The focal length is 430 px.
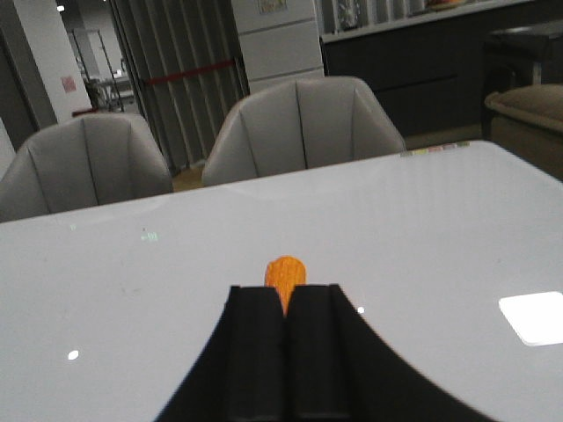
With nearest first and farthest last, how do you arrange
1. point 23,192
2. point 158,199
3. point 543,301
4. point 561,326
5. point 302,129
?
point 561,326, point 543,301, point 158,199, point 302,129, point 23,192

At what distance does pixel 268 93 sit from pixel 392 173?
1.457ft

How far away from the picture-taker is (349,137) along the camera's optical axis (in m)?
1.04

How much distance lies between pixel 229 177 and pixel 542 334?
2.549ft

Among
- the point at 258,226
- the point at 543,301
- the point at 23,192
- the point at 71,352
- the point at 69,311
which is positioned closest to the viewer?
the point at 543,301

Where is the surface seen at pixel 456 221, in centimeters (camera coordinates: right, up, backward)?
(23.6, -2.7, -57.6)

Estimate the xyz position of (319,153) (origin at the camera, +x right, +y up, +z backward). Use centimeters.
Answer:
(10.3, 11.8, -107.9)

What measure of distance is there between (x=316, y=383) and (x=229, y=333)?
2.3 centimetres

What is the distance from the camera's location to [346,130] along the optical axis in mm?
1042

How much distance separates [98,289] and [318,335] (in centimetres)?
56.0

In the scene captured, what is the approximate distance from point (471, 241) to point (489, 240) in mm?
19

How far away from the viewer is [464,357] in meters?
0.36

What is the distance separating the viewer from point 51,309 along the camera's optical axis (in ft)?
1.84

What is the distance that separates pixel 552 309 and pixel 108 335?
447 mm

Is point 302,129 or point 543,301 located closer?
point 543,301

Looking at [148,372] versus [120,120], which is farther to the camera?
[120,120]

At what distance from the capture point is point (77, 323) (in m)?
0.52

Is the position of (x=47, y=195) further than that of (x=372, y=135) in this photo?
Yes

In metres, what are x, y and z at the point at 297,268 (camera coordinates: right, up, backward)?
(0.021, -0.073, -0.468)

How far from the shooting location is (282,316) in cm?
10.6

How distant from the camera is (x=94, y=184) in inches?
49.73

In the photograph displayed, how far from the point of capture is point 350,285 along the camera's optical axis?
488 millimetres

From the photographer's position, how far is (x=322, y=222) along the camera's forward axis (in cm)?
65.2
